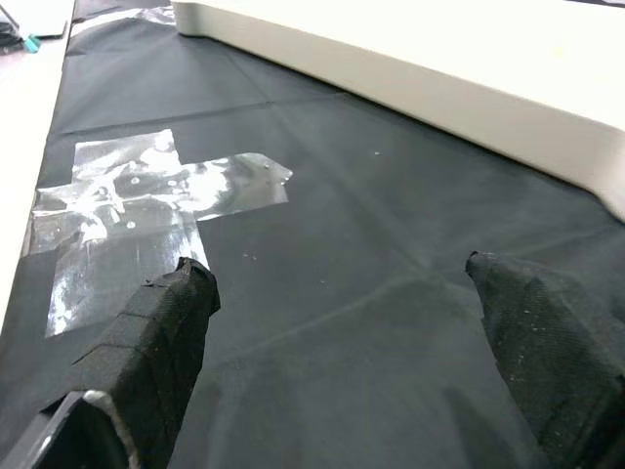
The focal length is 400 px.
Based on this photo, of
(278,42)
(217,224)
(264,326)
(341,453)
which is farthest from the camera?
(278,42)

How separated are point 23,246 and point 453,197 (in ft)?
0.691

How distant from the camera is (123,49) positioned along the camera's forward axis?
0.381m

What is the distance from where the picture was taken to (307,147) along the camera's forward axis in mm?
253

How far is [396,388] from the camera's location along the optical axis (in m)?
0.135

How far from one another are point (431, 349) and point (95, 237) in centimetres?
15.6

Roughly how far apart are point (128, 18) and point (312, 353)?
0.484 meters

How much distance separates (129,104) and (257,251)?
0.191m

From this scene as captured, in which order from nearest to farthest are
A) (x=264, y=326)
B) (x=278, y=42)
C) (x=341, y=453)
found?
(x=341, y=453) → (x=264, y=326) → (x=278, y=42)

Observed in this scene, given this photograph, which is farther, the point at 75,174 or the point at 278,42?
the point at 278,42

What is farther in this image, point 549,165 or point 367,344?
point 549,165

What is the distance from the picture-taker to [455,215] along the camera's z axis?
20.3cm

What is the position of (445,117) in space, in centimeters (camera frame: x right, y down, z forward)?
(8.2, -7.4, 25.4)

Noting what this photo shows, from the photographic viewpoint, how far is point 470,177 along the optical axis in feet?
0.746

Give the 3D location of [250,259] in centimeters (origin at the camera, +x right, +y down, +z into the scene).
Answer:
(-2.9, 1.1, 17.8)

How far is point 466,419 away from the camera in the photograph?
127 mm

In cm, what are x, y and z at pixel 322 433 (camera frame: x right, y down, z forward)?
(0.2, 6.2, 12.3)

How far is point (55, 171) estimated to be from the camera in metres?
0.228

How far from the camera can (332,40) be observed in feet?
0.959

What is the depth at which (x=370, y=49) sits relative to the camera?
273 millimetres

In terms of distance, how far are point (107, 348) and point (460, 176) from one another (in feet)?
0.680

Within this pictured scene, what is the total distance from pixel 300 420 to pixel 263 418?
1.2cm
